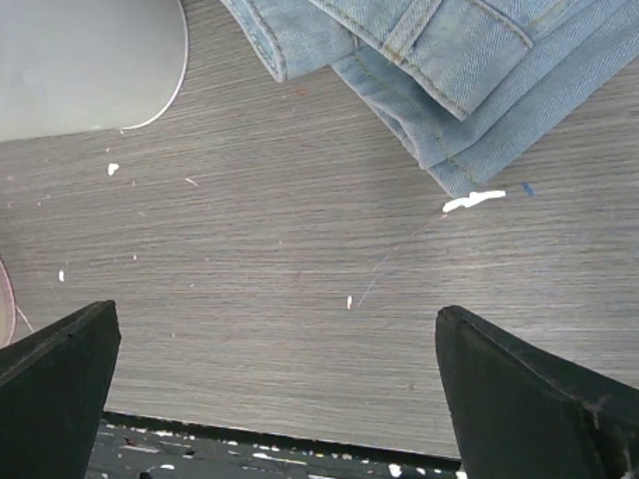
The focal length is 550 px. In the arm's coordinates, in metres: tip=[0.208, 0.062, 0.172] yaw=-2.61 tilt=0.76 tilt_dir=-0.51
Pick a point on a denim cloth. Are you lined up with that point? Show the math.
Denim cloth: pixel (472, 21)
Going straight down, the gripper lands at: (414, 216)
Error right in the image ≈ 0.028 m
Error up in the image ≈ 0.090 m
Image right, in the arm's axes = (cos(yaw), sin(yaw)) = (cos(-2.61), sin(-2.61)) = (-0.862, -0.507)
Image up, in the arm's axes = (-sin(yaw), cos(yaw)) = (0.507, -0.862)
Move = error right × image right + error up × image up = 0.028 × (-0.862, -0.507) + 0.090 × (0.507, -0.862) = (0.021, -0.092) m
Target = tip + move = (0.208, 0.062) + (0.021, -0.092) = (0.229, -0.030) m
Length of the move = √(0.021² + (-0.092)²) = 0.094 m
Lined up (within 0.02 m)? 0.094 ≥ 0.02, so no
